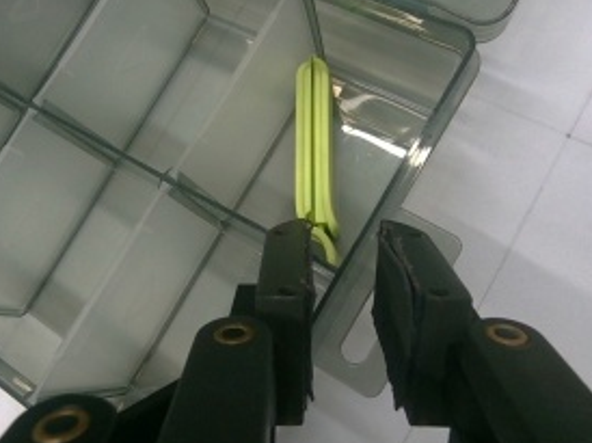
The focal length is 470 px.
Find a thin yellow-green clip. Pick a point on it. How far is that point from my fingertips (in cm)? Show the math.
Where the fingertips would meet: pixel (343, 278), depth ≈ 11.2 cm
Thin yellow-green clip: pixel (318, 141), depth ≈ 13.8 cm
Forward = object depth − fingertip depth = 13.8 − 11.2 = 2.6 cm
Right of the fingertips ≈ -0.5 cm
Down from the fingertips ≈ -3.9 cm
Total distance = √(forward² + right² + down²) = √(2.6² + (-0.5)² + (-3.9)²) = 4.7 cm
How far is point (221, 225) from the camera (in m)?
0.15
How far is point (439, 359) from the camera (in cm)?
7.6
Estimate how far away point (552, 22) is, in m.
0.15
